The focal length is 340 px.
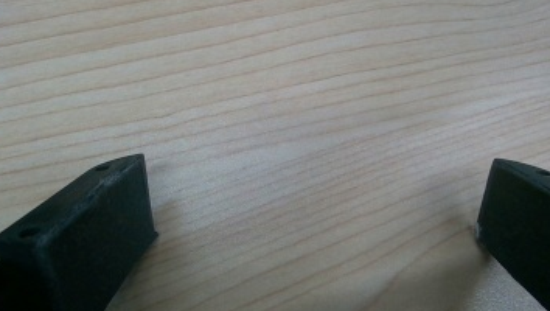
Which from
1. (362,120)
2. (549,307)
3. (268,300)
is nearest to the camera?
(549,307)

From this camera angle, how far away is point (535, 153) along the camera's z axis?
0.347 ft

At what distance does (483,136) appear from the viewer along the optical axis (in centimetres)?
10.9

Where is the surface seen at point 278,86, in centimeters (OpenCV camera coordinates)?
(0.1, -2.4, 11.8)

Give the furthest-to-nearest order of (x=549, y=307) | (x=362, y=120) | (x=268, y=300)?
(x=362, y=120), (x=268, y=300), (x=549, y=307)

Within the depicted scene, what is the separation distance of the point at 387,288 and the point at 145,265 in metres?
0.066

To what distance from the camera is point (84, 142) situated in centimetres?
11.0

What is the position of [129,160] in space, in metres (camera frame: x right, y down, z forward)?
(-0.033, 0.001, 0.078)

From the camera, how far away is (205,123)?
0.368 ft

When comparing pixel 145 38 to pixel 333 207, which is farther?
pixel 145 38

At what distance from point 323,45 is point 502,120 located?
0.067 meters

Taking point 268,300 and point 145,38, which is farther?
point 145,38

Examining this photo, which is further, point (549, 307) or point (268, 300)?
point (268, 300)

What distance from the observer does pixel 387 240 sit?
0.312ft

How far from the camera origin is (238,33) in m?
0.129

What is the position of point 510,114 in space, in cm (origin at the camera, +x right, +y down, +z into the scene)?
(8.0, -1.4, 11.2)

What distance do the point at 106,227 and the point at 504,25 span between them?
152 mm

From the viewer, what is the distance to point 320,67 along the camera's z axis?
0.121 m

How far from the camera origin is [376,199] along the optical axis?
100 mm

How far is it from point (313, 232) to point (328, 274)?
12 mm

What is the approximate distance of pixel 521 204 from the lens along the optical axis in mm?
71

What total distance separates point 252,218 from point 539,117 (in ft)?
0.335
